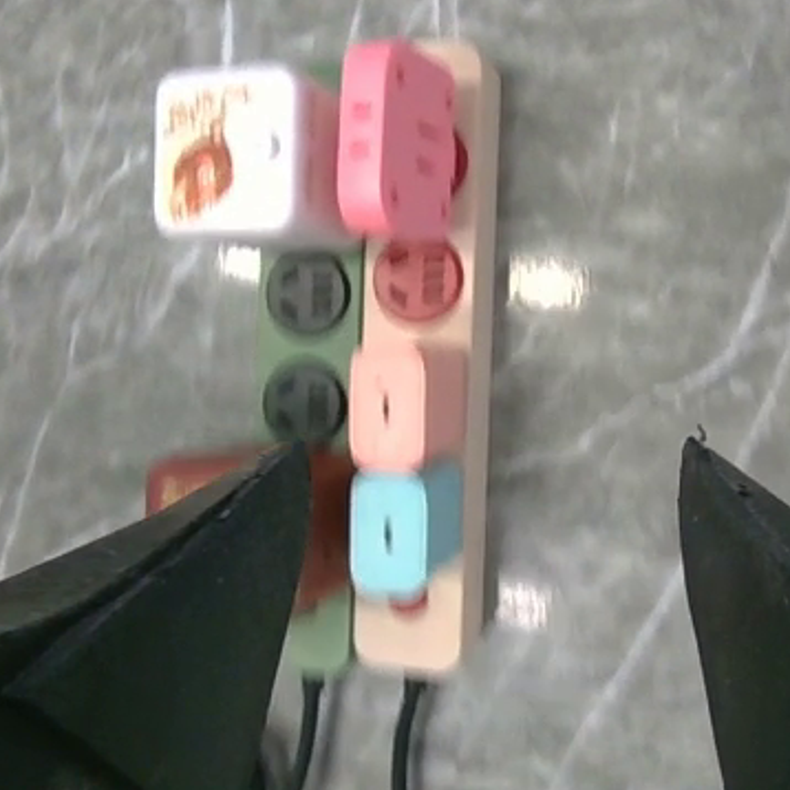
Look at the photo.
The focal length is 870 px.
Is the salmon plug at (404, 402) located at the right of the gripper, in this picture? no
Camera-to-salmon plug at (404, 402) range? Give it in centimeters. 29.5cm
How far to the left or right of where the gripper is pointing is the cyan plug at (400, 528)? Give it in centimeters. left: 3.6cm
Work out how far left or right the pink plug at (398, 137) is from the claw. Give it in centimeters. left: 3.6cm
